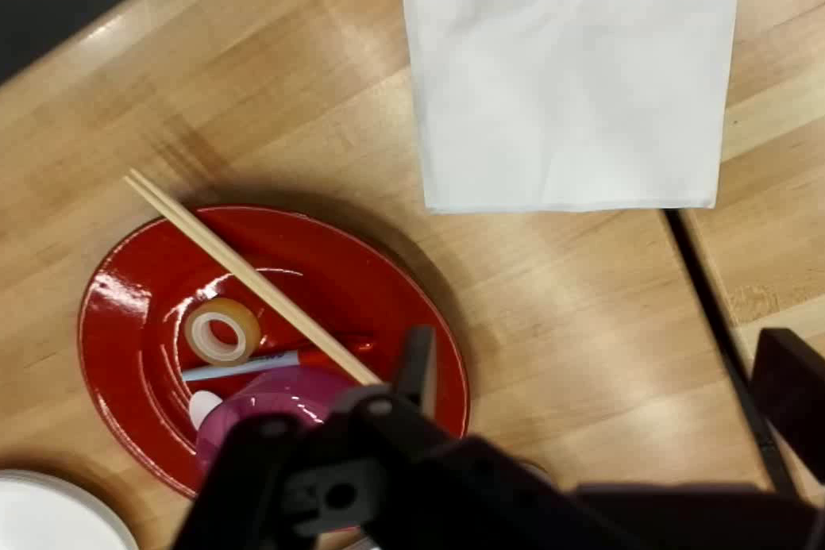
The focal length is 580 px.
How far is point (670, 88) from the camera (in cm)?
30.8
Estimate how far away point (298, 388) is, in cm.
37.8
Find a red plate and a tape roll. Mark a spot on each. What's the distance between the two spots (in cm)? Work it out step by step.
Red plate: at (157, 276), depth ≈ 36.1 cm
Tape roll: at (221, 354), depth ≈ 38.8 cm
Difference in the image plane ≈ 5.8 cm
Depth difference = 38.8 - 36.1 = 2.7 cm
Distance = √(difference in the image plane² + depth difference²) = √(5.8² + 2.7²) = 6.4 cm
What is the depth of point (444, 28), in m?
0.303
